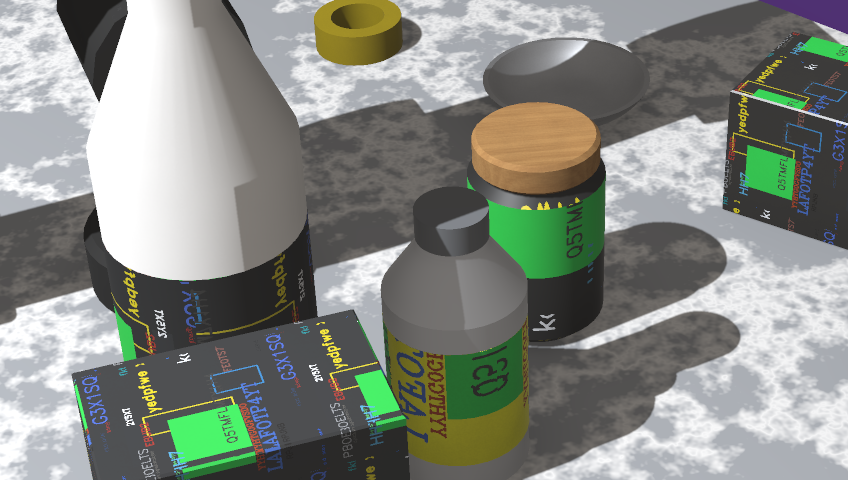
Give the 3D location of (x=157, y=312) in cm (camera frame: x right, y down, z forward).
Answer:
(-9.6, 2.6, 63.6)

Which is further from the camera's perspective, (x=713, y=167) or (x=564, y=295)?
(x=713, y=167)

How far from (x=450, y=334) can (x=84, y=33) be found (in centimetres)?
21.7

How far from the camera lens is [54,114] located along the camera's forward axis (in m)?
1.014

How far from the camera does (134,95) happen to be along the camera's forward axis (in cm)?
60.0

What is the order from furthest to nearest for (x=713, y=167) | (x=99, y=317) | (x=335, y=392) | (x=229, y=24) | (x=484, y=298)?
(x=713, y=167) > (x=99, y=317) > (x=484, y=298) > (x=229, y=24) > (x=335, y=392)

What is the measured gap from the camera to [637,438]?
76.9cm

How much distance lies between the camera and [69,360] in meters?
0.830

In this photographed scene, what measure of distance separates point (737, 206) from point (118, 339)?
31.7cm

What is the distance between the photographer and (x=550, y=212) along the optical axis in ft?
2.549

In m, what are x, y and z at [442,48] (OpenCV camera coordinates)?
(0.011, -0.114, 1.058)

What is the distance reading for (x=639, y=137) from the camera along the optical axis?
967 millimetres

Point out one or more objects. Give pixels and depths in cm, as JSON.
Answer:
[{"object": "bowl", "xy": [569, 77], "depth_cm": 101.4}]

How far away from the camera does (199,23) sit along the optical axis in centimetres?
59.3

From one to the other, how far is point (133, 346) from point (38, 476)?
0.454 feet

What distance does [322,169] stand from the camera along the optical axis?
3.133 ft

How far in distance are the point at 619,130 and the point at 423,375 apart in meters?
0.305

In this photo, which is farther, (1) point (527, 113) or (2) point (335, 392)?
(1) point (527, 113)
